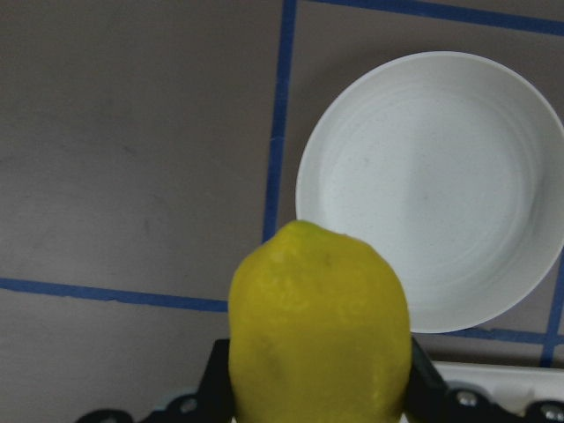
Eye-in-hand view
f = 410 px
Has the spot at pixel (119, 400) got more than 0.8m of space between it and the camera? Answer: no
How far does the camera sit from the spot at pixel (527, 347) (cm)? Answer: 33.4cm
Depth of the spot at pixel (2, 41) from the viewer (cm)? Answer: 28.9cm
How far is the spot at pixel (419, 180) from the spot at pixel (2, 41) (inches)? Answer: 12.5in
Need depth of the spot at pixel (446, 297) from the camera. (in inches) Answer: 12.4in
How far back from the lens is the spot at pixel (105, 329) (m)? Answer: 0.326m
